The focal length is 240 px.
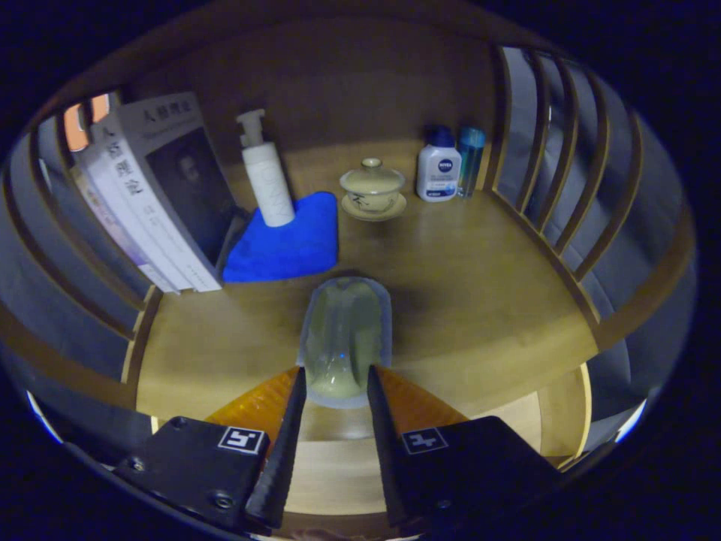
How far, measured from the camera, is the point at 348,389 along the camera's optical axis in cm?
13.5

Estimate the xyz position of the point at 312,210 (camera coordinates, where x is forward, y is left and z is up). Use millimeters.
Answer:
(311, 63, 92)

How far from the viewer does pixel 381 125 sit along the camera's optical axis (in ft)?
0.86

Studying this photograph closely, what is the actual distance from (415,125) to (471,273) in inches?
9.14

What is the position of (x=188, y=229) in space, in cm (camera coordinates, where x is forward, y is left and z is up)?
(19.0, 16.7, 4.8)

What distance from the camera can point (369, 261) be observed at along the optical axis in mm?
265

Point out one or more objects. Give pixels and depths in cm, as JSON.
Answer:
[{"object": "white pump bottle", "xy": [266, 174], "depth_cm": 25.2}, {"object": "saucer", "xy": [383, 216], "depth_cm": 30.0}, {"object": "pale packet", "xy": [345, 338], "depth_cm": 15.1}, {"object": "blue cloth", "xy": [287, 244], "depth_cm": 26.2}]

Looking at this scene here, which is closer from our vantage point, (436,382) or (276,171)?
(436,382)

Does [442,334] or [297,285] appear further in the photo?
[297,285]

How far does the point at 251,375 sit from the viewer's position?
177 mm

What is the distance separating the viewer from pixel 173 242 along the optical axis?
0.18 m

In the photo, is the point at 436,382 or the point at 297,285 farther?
the point at 297,285

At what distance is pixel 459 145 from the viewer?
28.5 cm

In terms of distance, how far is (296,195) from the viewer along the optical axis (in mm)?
334

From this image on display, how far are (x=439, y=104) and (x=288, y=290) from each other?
13.32 inches

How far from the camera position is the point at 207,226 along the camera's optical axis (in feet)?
0.76

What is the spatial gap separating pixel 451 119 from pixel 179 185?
1.147 ft

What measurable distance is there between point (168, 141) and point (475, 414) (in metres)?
0.39
